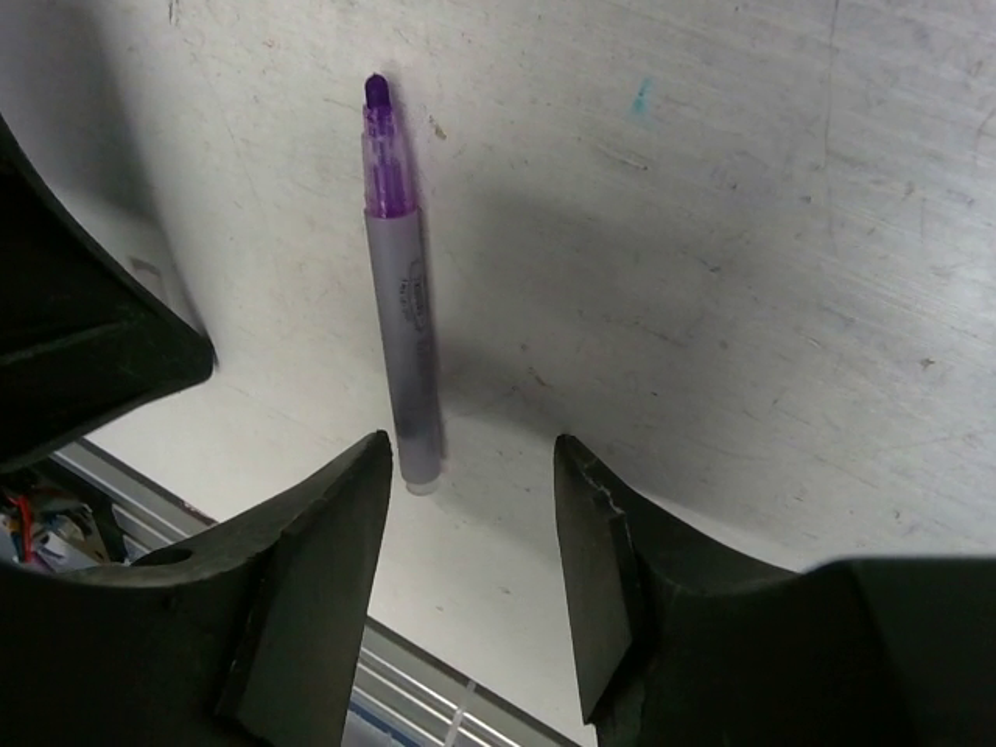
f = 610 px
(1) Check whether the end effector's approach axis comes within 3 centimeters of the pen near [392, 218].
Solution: No.
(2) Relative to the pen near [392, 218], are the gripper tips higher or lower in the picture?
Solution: The gripper tips are lower in the picture.
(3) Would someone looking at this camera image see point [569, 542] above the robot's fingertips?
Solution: No.
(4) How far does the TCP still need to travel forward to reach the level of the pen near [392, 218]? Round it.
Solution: 1 inch along the approach axis.
